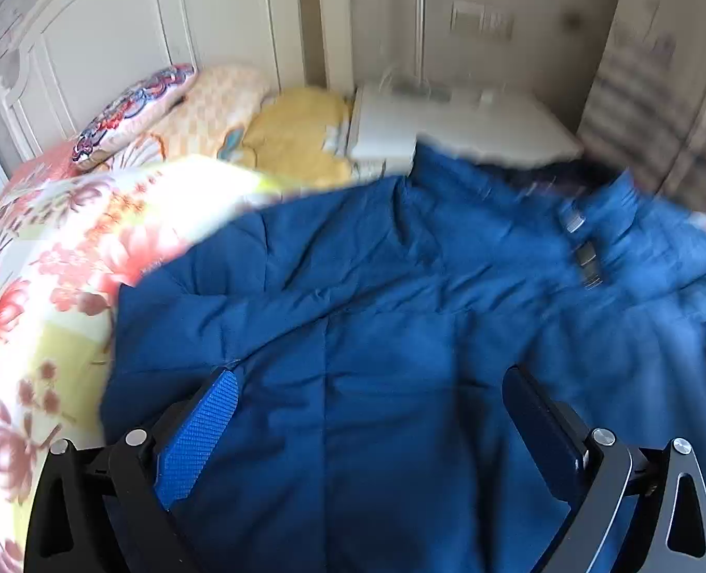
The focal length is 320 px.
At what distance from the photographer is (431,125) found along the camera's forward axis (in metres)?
0.577

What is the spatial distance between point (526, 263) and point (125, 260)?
0.259 meters

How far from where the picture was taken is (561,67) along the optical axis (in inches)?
24.25

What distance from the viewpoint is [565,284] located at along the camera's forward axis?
159 millimetres

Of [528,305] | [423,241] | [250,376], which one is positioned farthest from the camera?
[423,241]

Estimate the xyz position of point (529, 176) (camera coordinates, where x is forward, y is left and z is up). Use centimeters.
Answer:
(21.5, -13.9, 8.7)

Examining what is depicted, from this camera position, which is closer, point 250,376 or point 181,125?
point 250,376

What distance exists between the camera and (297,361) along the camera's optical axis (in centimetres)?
13.5

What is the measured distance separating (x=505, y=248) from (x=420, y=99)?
25.35 inches

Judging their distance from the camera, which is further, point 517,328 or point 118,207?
point 118,207

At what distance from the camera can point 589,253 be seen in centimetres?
16.5

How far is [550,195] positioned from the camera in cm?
18.9

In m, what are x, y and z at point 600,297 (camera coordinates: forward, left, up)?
(0.150, -0.149, -0.008)

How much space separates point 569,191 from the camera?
19.1 centimetres

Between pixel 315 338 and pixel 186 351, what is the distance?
61mm

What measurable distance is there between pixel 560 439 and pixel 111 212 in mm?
287

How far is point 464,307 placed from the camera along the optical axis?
15.3 cm

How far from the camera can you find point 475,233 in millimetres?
177

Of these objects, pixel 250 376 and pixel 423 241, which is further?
pixel 423 241

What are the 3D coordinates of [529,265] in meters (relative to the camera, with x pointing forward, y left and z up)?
(0.166, -0.103, 0.012)

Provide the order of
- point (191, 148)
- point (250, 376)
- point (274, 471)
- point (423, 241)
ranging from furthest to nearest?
point (191, 148) > point (423, 241) > point (250, 376) > point (274, 471)

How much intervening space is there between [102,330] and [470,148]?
1.946ft

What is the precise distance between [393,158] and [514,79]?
22.04 inches
